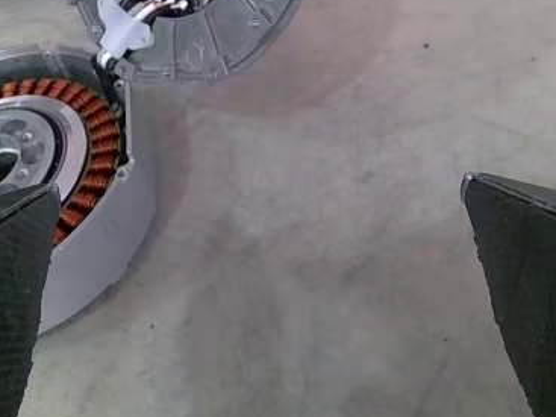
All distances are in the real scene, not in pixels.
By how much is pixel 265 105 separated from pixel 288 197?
0.118 feet

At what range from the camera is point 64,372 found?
14.5 cm

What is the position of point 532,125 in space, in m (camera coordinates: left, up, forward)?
(-0.068, 0.023, 0.167)

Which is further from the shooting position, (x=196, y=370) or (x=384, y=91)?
(x=384, y=91)

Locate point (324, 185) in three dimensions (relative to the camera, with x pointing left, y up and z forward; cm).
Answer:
(-1.2, 0.6, 16.6)

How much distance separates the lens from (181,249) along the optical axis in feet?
0.53

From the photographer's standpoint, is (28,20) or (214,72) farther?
(28,20)

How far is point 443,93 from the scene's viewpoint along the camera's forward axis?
0.579 feet

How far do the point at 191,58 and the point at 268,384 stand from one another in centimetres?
8.0

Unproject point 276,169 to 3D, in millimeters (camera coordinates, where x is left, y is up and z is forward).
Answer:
(1, 11, 172)

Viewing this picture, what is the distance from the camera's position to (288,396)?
0.14 m

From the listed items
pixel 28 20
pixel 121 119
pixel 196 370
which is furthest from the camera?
pixel 28 20

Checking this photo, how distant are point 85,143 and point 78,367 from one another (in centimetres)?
5.8

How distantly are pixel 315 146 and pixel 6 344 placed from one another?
0.371 feet

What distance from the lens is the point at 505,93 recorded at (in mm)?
173

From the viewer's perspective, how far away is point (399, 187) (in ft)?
0.53

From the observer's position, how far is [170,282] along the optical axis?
0.510 feet

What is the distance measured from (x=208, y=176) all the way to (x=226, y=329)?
48 millimetres

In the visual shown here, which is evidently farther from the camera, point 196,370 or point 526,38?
point 526,38

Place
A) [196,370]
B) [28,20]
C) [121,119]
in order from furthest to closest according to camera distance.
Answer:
[28,20], [121,119], [196,370]

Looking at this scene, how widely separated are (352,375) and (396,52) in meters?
0.10

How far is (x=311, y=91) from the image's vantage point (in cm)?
18.6

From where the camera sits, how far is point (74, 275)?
139mm
